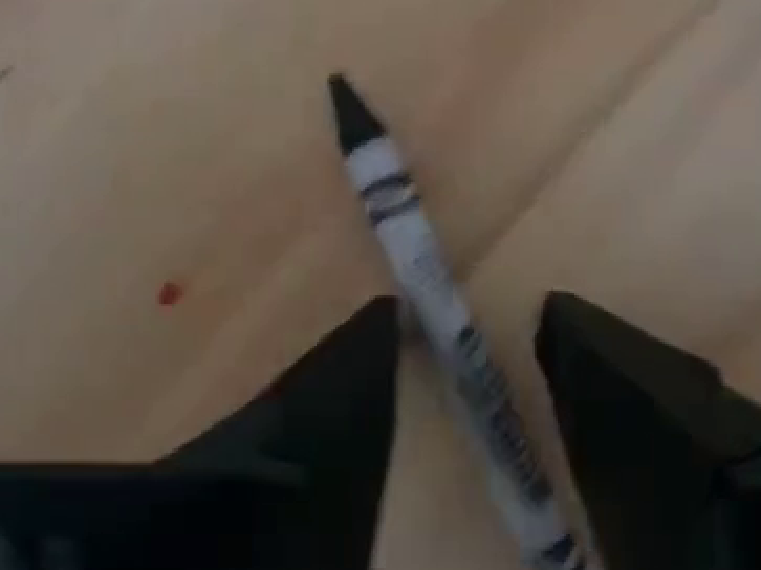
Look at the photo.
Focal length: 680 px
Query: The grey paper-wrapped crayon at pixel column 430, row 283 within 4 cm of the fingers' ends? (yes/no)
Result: Yes.
